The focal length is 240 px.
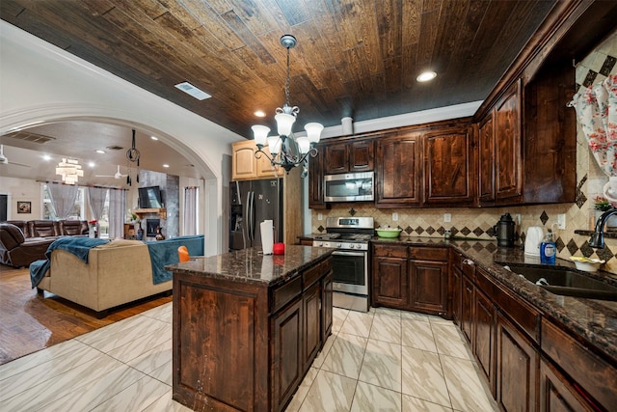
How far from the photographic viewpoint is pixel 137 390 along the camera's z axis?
5.82 ft

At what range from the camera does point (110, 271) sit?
3018 millimetres

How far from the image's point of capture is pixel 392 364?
2.07 m

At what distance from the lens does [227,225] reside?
4062 mm

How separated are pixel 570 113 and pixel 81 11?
3.53 metres

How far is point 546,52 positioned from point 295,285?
7.42ft

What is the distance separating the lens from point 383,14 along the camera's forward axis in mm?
1700

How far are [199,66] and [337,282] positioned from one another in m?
2.92

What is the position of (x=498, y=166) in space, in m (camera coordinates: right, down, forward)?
(1.80, -0.37, 2.26)

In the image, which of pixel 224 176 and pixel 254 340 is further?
pixel 224 176

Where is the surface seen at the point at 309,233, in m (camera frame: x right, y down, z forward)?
(0.02, 0.48, 4.08)

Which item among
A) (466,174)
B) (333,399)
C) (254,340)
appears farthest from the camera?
(466,174)

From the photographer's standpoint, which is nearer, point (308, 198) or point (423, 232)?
point (423, 232)

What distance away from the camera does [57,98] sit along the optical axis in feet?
6.90

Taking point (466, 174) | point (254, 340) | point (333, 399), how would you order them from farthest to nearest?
1. point (466, 174)
2. point (333, 399)
3. point (254, 340)

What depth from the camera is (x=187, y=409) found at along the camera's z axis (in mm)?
1588

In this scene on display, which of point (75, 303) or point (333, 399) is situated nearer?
point (333, 399)

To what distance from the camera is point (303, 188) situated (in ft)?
13.6

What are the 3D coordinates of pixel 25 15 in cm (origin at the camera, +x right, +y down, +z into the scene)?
(-203, -136, 172)

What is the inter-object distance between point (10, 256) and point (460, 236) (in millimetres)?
9112

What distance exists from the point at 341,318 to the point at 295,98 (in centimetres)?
276

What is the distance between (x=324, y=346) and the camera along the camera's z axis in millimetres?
2314

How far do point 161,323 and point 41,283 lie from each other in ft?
7.95
